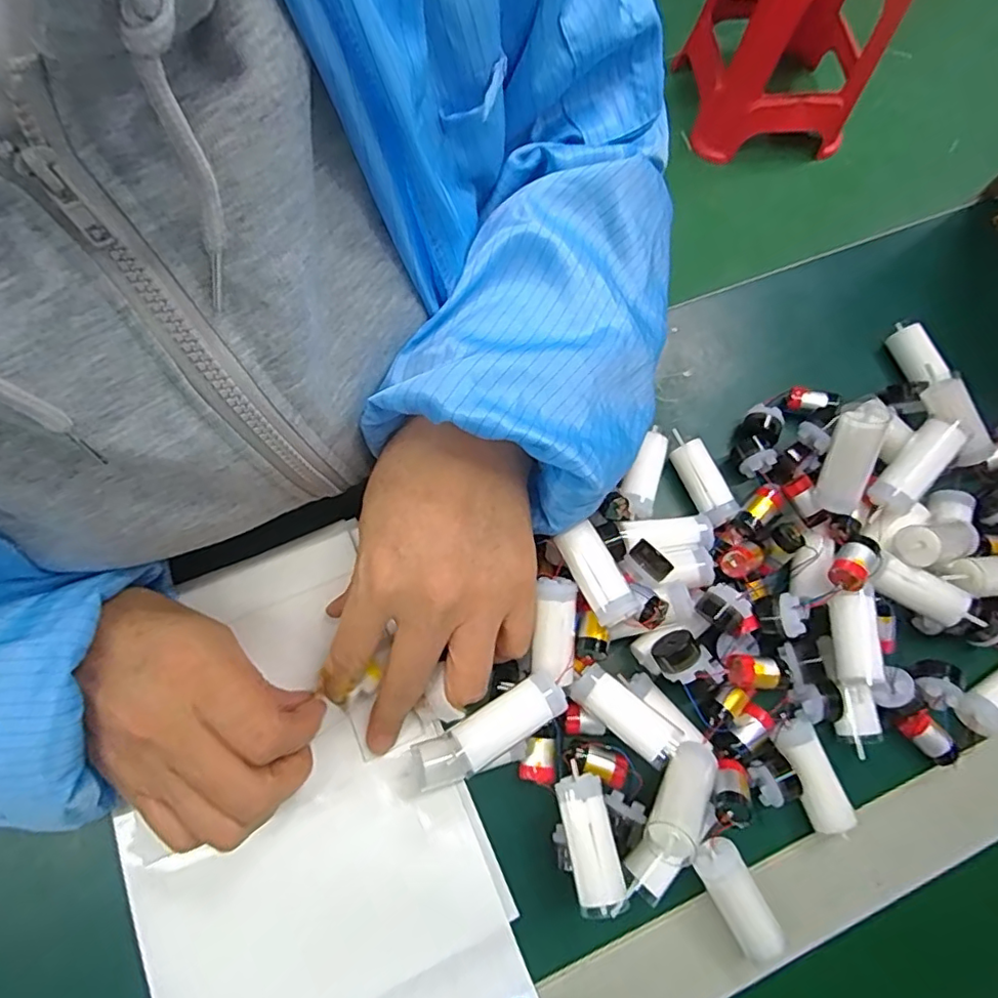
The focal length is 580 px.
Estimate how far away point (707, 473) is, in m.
0.32
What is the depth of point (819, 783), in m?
0.28
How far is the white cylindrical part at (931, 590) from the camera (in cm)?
28.8
